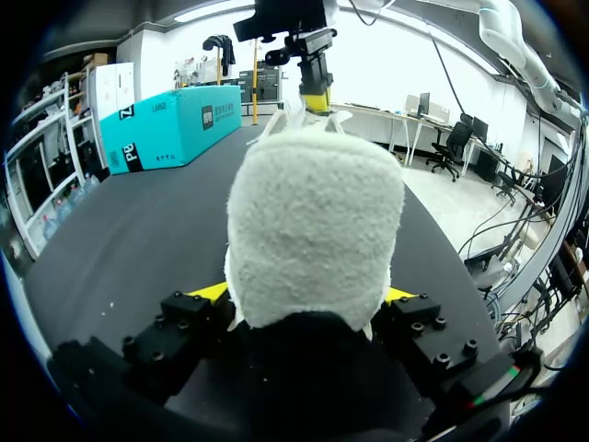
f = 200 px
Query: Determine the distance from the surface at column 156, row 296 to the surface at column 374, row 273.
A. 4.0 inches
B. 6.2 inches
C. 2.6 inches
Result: B
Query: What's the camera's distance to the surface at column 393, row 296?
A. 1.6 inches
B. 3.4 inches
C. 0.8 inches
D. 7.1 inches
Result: B
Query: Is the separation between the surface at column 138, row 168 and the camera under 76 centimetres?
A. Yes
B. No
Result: A
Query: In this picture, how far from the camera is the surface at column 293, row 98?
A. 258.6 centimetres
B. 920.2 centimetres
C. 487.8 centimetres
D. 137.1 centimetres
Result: A
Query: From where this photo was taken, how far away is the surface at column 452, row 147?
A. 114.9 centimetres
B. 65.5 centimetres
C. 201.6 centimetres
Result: C
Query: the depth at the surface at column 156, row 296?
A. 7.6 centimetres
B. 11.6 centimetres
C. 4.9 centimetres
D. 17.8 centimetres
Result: B
